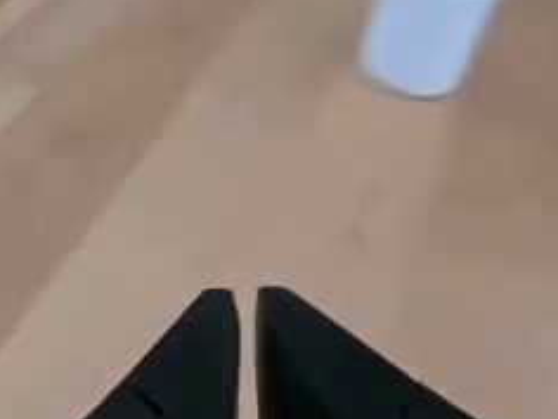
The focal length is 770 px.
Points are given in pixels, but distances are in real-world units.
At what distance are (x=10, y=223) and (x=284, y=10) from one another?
17.2 cm

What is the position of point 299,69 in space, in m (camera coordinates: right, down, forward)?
(0.007, -0.057, 0.315)

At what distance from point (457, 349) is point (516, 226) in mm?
61

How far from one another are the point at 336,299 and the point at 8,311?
0.096 m

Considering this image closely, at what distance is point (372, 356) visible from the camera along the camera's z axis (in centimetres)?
8.6

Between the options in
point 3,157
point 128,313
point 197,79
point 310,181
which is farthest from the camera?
point 197,79

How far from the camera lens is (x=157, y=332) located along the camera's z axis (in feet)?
0.695

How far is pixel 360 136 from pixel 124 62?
0.096 metres

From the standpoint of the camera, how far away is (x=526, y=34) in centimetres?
36.6

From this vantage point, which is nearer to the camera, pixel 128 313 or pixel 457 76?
pixel 128 313

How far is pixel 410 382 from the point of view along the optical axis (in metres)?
0.079

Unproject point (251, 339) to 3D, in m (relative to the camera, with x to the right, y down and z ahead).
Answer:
(-0.008, 0.035, 0.211)

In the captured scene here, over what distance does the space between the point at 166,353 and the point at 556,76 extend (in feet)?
0.987

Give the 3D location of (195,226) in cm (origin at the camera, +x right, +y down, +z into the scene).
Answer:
(-2.7, 0.5, 24.3)

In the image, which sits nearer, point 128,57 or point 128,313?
point 128,313

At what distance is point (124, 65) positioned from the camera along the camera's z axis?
29.7 cm

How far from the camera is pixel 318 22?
34.3 cm

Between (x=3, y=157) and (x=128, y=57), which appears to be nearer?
(x=3, y=157)

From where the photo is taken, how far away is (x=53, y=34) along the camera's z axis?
0.994 ft

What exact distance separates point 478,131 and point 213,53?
0.352 feet

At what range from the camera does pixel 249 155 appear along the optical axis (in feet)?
0.894

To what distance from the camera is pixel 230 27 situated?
328 millimetres

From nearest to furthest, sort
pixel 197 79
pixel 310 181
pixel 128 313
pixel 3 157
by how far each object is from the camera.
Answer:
pixel 128 313
pixel 3 157
pixel 310 181
pixel 197 79
